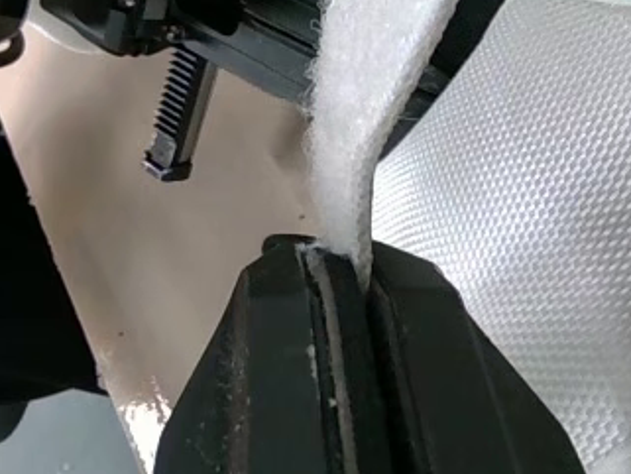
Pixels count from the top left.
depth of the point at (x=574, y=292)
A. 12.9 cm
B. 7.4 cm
A.
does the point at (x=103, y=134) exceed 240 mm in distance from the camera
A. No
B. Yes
B.
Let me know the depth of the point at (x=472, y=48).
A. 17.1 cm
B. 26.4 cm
A.
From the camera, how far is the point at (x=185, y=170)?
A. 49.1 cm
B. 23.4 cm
B.
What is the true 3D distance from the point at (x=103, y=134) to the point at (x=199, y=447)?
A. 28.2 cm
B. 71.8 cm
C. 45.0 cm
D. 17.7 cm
A.
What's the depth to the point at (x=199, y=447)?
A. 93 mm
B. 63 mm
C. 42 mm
B.
